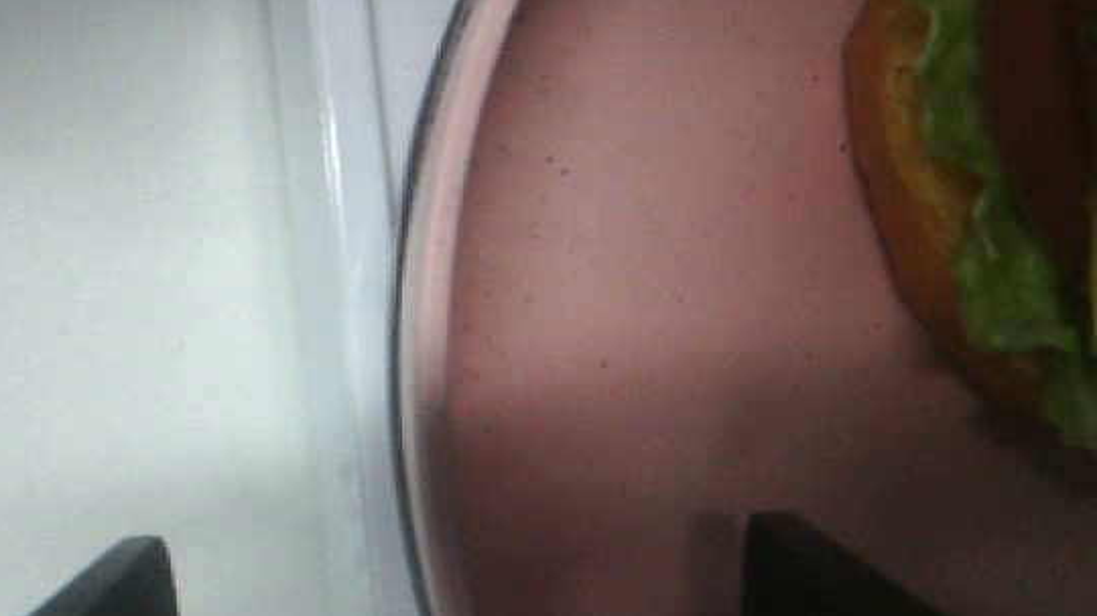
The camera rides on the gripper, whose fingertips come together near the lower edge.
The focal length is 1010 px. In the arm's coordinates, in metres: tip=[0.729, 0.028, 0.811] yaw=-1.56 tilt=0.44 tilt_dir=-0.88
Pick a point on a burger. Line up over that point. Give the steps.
Burger: pixel (976, 186)
Where the gripper would land: (449, 596)
Error right in the image: about 0.064 m
Error up in the image: about 0.049 m
Image right, in the arm's axes = (cos(yaw), sin(yaw)) = (cos(-1.56), sin(-1.56)) = (0.011, -1.000)
Image up, in the arm's axes = (-sin(yaw), cos(yaw)) = (1.000, 0.011)
Move = error right * image right + error up * image up = 0.064 * (0.011, -1.000) + 0.049 * (1.000, 0.011) = (0.050, -0.063) m
New position = tip + move = (0.729, 0.028) + (0.050, -0.063) = (0.779, -0.035) m
Distance to move = sqrt(0.050^2 + (-0.063)^2) = 0.080 m
Lined up before the move (within 0.02 m)? 0.080 >= 0.02, so no
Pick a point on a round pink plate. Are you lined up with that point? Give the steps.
Round pink plate: pixel (651, 287)
Where the gripper would land: (449, 596)
Error right in the image: about 0.035 m
Error up in the image: about 0.036 m
Image right, in the arm's axes = (cos(yaw), sin(yaw)) = (cos(-1.56), sin(-1.56)) = (0.011, -1.000)
Image up, in the arm's axes = (-sin(yaw), cos(yaw)) = (1.000, 0.011)
Move = error right * image right + error up * image up = 0.035 * (0.011, -1.000) + 0.036 * (1.000, 0.011) = (0.036, -0.035) m
New position = tip + move = (0.729, 0.028) + (0.036, -0.035) = (0.765, -0.007) m
Distance to move = sqrt(0.036^2 + (-0.035)^2) = 0.050 m
Lined up (within 0.02 m)? 0.050 >= 0.02, so no
